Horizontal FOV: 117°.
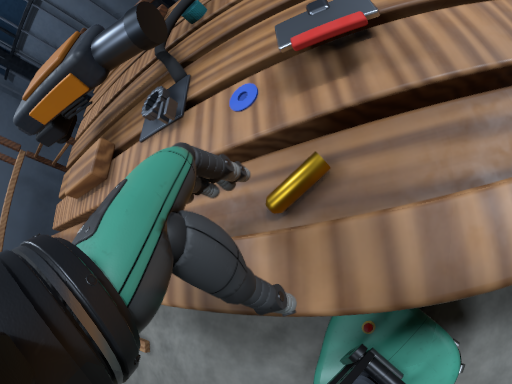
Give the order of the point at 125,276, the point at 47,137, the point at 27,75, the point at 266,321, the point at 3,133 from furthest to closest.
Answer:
the point at 3,133 → the point at 27,75 → the point at 266,321 → the point at 47,137 → the point at 125,276

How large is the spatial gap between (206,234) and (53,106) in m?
0.799

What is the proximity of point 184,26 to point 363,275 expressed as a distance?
89.2cm

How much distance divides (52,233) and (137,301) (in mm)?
3602

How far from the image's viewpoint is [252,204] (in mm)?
320

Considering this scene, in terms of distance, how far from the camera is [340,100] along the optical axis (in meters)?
0.292

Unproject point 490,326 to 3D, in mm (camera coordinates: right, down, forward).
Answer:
(952, 546, 589)

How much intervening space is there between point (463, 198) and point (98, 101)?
4.715 ft

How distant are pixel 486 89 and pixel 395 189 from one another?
21.9 centimetres

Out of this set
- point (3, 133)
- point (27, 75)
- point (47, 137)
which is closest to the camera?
point (47, 137)

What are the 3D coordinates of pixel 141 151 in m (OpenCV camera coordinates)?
(-0.272, -0.096, 0.549)

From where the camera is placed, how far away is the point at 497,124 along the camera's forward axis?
17.1 cm

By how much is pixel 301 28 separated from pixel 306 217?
0.786 feet

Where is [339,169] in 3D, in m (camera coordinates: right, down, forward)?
(0.093, -0.025, 0.268)

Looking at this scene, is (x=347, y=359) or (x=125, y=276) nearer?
(x=125, y=276)

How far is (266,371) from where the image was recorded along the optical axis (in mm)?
1070

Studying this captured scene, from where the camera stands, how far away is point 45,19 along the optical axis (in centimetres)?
136.7

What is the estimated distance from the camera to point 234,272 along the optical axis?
0.357 ft

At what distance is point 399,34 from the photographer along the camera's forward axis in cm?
26.5

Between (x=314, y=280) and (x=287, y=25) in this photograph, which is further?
(x=287, y=25)

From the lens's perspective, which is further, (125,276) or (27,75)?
(27,75)

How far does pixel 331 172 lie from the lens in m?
0.272

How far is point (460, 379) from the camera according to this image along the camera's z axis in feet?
1.889
